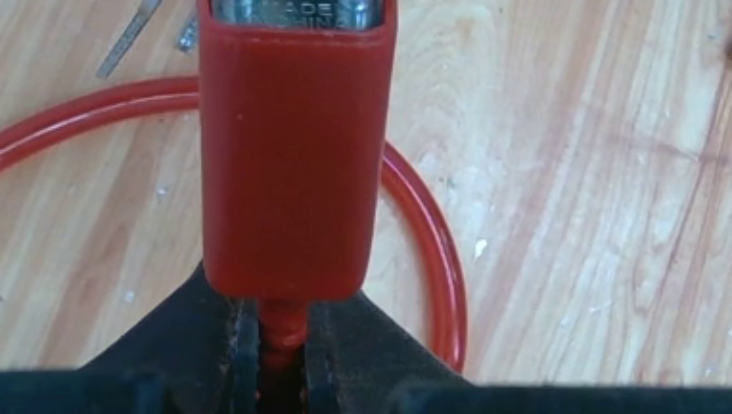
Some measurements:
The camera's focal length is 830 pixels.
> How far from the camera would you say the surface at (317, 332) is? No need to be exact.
~9 centimetres.
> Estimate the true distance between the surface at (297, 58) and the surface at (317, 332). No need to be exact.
~4 centimetres.
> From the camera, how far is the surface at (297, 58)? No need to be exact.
~7 centimetres.
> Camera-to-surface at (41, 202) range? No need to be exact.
~30 centimetres.
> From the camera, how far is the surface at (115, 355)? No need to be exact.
~9 centimetres.
